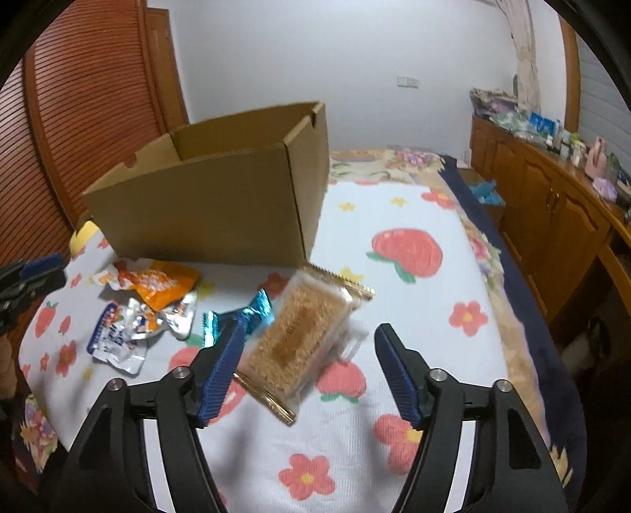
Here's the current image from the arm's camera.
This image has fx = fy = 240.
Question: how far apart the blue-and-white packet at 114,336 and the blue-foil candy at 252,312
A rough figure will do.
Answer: 151 millimetres

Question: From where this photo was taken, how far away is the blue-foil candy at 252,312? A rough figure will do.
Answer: 186 millimetres

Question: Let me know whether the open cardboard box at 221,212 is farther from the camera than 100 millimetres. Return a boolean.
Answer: true

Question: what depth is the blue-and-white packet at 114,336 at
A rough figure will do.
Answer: 175 millimetres

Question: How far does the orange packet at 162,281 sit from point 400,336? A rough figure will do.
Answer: 233 millimetres

